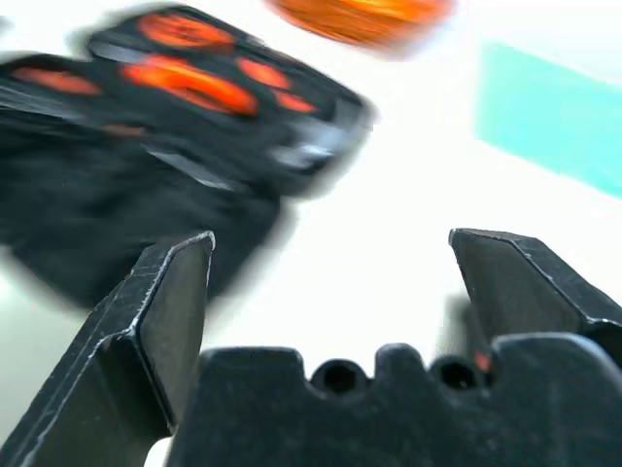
Question: Quick one: point (408, 295) or point (453, 175), which is farther out from the camera?
Answer: point (453, 175)

Question: Would you say point (180, 184) sits under 20 centimeters away from the camera?
Answer: nope

Question: distance camera point (193, 34)
I need it in centimetres.
Answer: 36.6 centimeters

Question: how far is point (360, 296) from point (348, 285) in real life
I need it in centimetres.
Answer: 1.1 centimeters

Question: Report the depth value at point (360, 296). I need it in centimetres.
Answer: 26.6 centimeters

Question: What's the distance to point (348, 285) from the camera position, in centimetres?
Answer: 26.9 centimeters

Question: How far away does point (365, 302) sit from the point where this was shot, in centimetres?
Answer: 26.4 centimeters

